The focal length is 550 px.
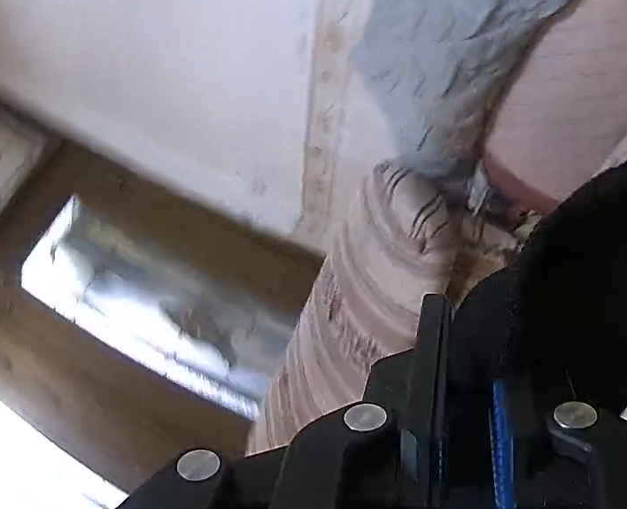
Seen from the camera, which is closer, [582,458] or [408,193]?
[582,458]

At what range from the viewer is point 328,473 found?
6.8 centimetres

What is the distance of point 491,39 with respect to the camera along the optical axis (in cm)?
65.8

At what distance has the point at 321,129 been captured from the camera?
1443mm

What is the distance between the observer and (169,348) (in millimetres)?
1696

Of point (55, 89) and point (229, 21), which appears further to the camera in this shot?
point (55, 89)

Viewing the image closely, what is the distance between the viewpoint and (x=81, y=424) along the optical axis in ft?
5.102

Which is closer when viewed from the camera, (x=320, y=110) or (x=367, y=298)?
(x=367, y=298)

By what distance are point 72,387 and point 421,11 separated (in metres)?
1.509

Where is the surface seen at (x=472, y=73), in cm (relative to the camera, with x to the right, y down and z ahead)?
(22.2, -25.8, 72.1)

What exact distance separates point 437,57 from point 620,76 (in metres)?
0.273

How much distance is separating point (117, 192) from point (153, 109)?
40.5 centimetres

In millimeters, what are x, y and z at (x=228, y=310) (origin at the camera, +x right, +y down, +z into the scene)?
(-276, 182, 1747)

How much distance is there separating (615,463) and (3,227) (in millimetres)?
2215

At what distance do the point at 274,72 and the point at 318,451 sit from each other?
1.362 m

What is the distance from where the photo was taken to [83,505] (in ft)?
4.919

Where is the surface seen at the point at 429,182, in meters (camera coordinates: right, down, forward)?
(0.201, -0.125, 0.929)

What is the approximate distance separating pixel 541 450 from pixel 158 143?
191.2 cm

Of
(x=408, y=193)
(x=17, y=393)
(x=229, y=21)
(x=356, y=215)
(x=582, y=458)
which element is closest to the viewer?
(x=582, y=458)

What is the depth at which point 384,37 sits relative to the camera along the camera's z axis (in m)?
0.926

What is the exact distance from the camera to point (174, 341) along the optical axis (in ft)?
5.597

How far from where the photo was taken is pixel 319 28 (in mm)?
1162

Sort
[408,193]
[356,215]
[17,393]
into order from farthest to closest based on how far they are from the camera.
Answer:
[17,393]
[356,215]
[408,193]
